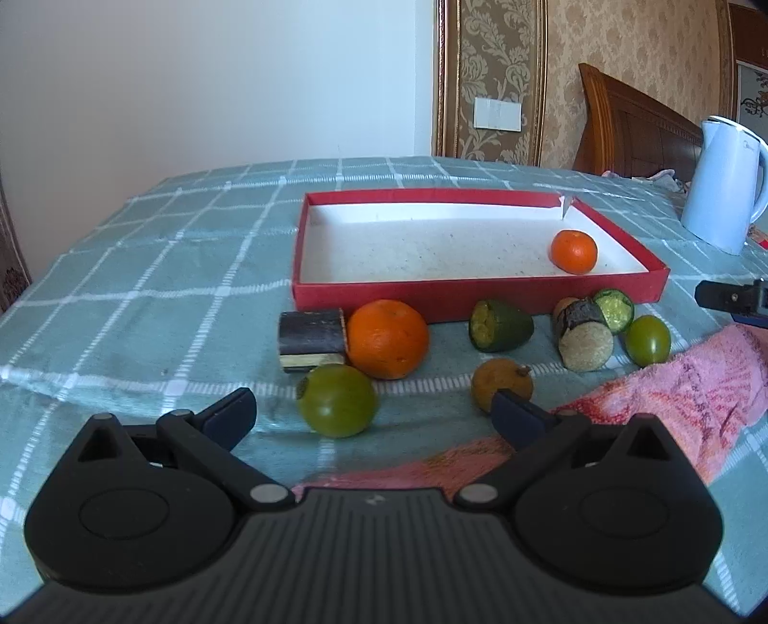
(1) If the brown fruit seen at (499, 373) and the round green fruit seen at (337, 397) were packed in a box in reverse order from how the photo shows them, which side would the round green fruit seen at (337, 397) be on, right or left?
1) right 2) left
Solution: 1)
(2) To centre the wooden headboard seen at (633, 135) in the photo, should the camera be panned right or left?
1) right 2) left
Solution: 1)
